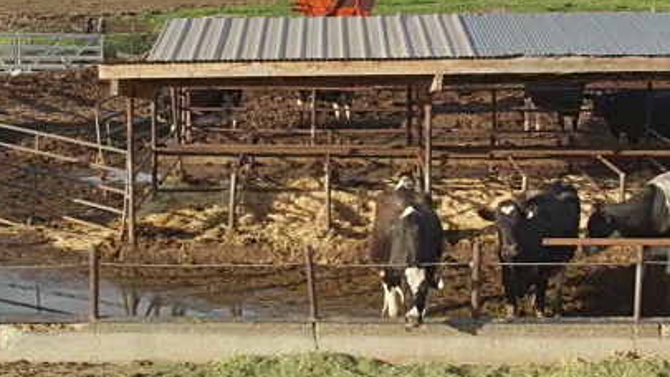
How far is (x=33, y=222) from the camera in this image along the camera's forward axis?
17.3m

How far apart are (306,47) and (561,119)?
25.2 feet

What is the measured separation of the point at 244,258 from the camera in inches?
609

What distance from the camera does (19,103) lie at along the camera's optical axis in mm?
24295

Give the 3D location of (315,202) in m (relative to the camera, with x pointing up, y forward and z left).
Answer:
(-0.20, 17.58, 0.28)

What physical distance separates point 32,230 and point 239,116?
7813 mm

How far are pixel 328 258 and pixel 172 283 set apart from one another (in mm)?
1965

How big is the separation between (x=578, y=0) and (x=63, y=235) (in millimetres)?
32993

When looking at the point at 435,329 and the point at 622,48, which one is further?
the point at 622,48

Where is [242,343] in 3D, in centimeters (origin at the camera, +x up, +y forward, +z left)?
(-146, 1190, 87)

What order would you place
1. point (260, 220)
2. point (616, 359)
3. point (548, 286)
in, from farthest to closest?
point (260, 220) > point (548, 286) > point (616, 359)

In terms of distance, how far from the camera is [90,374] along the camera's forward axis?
11.6 meters

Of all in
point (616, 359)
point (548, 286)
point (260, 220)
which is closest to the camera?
point (616, 359)

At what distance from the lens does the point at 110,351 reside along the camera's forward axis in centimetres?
1196

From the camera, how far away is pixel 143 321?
1205 cm

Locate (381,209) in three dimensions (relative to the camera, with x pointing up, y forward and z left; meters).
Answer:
(-0.23, 14.19, -0.52)

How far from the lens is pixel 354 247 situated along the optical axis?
1573 cm

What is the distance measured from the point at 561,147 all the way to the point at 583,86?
212 centimetres

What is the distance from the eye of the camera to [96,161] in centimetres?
2059

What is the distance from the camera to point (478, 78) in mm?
16636

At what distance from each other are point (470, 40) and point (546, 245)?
4391 millimetres

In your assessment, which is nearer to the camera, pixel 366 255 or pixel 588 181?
pixel 366 255

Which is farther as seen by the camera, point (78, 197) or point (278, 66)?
point (78, 197)
